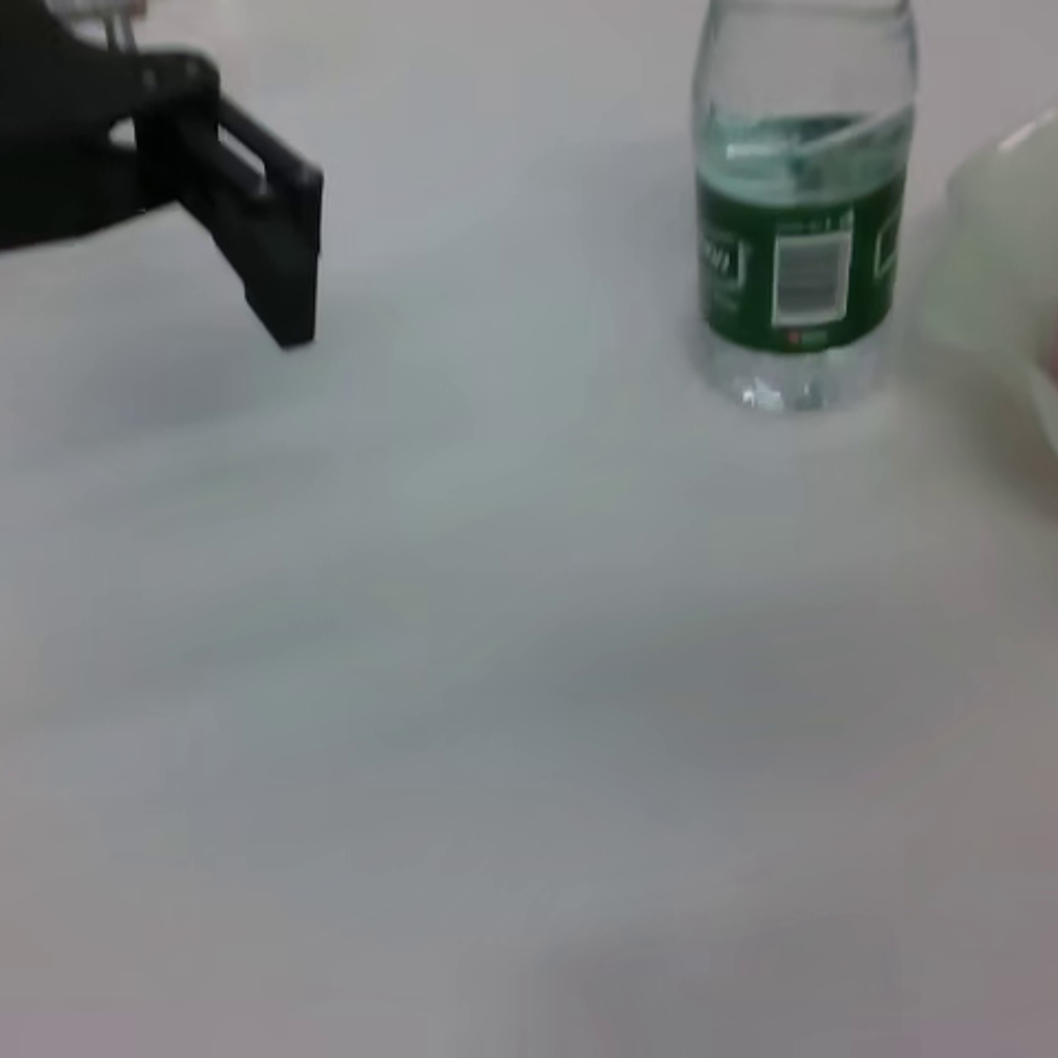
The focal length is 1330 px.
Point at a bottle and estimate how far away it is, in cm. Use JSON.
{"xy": [805, 221], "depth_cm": 37.0}
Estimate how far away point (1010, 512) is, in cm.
38.5
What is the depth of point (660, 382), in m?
0.45
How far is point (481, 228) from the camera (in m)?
0.53
